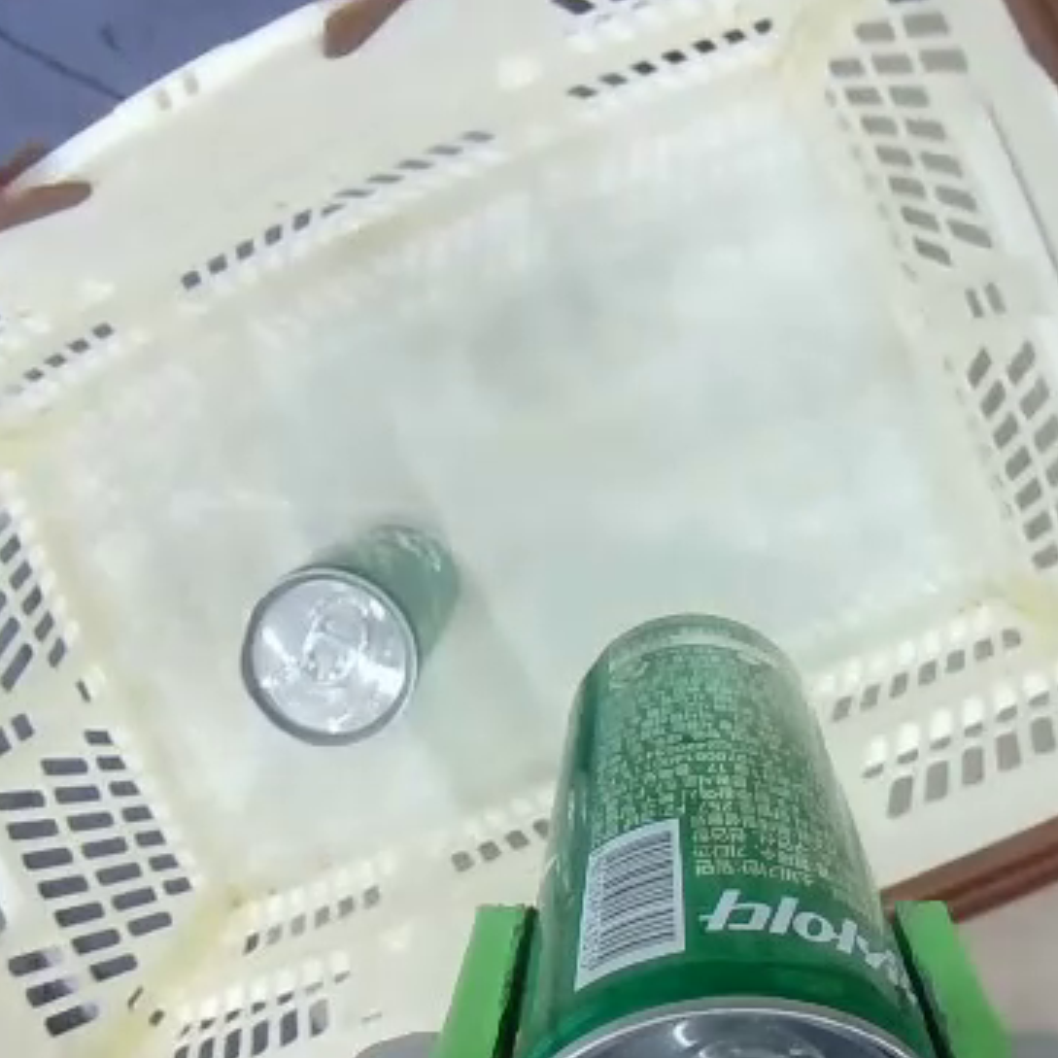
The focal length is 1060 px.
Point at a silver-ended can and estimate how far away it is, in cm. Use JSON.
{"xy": [336, 642], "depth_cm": 28.9}
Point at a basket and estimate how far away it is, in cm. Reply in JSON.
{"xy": [744, 281], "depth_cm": 39.3}
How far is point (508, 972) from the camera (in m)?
0.129
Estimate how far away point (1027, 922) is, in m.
0.461
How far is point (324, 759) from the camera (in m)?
0.432
